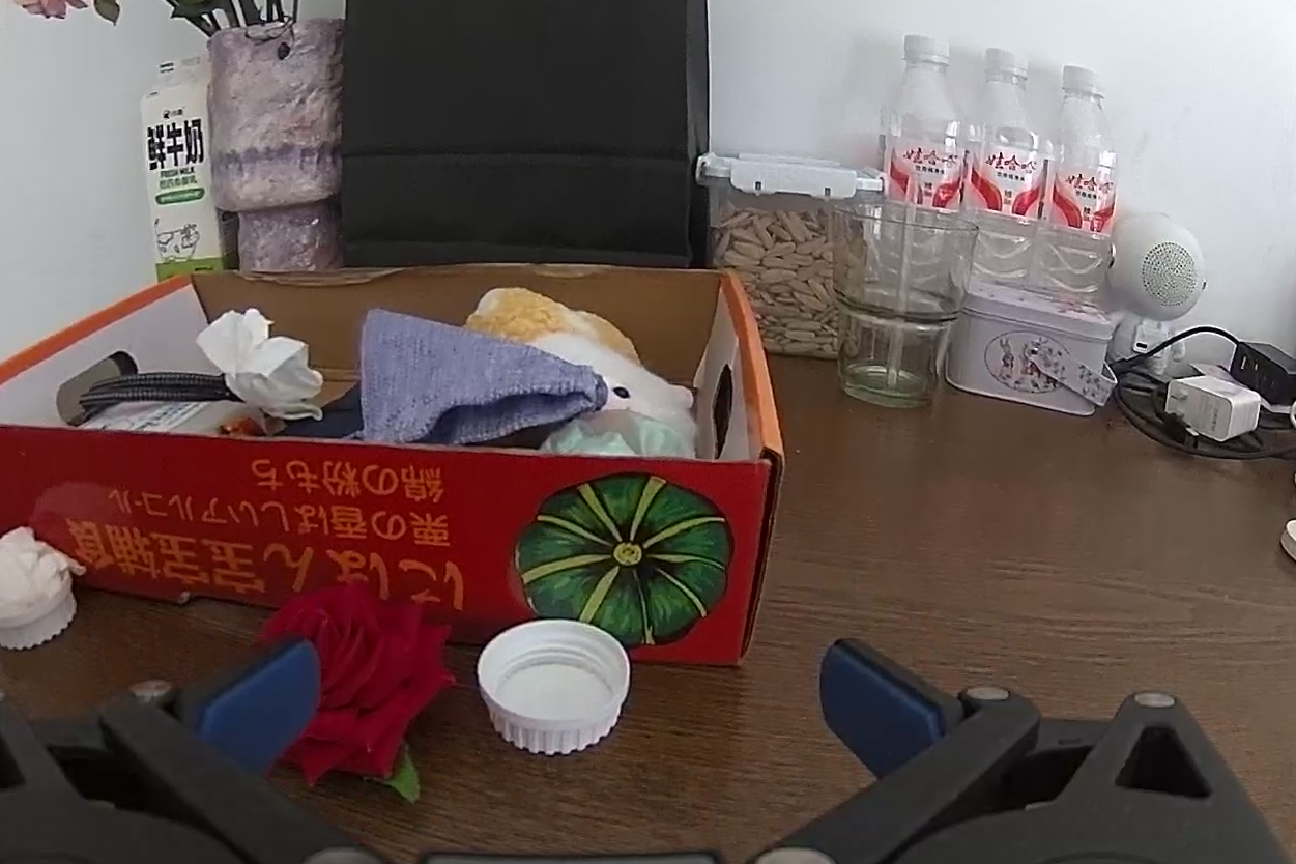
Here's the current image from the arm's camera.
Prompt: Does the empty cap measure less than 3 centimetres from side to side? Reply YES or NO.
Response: NO.

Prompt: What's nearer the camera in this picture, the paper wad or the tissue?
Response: The paper wad.

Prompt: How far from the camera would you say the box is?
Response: 21.7 centimetres.

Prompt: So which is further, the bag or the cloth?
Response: The bag.

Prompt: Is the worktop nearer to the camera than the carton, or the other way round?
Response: The worktop.

